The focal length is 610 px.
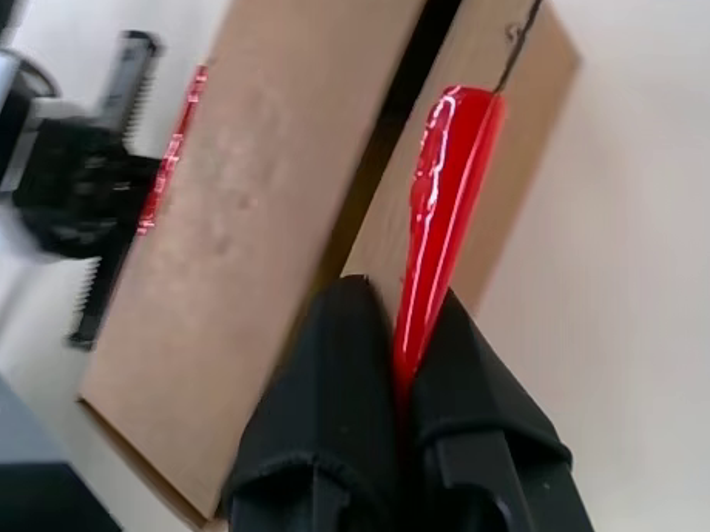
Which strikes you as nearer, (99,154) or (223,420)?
(223,420)

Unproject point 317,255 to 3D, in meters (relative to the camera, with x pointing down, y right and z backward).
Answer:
(-0.003, -0.008, -0.125)

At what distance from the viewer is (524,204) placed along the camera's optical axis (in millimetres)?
196

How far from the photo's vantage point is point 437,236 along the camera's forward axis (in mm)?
69

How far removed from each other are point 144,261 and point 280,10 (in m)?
0.070

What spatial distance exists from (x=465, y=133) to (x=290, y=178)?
67 mm

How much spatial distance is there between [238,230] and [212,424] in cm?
4.3

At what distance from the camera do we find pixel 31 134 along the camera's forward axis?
178 mm

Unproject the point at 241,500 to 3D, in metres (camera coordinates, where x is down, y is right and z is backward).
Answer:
(0.022, -0.011, -0.059)

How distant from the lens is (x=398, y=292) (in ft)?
0.260

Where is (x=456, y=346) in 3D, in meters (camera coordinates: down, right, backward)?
(0.009, 0.011, -0.068)

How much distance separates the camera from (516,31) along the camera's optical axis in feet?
0.250

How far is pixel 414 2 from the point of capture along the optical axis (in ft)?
0.384

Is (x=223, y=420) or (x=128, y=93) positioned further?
(x=128, y=93)

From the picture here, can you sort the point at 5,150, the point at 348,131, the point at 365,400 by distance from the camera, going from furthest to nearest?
the point at 5,150, the point at 348,131, the point at 365,400

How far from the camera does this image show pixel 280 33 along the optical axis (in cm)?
13.5

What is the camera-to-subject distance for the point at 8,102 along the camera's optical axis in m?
0.164

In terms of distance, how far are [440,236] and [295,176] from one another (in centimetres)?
6.7

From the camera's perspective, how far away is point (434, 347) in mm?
68

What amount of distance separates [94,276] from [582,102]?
18.2 centimetres

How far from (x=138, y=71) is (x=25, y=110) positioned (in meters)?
0.051

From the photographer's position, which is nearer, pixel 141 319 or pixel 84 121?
pixel 141 319

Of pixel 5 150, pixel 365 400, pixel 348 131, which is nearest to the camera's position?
pixel 365 400
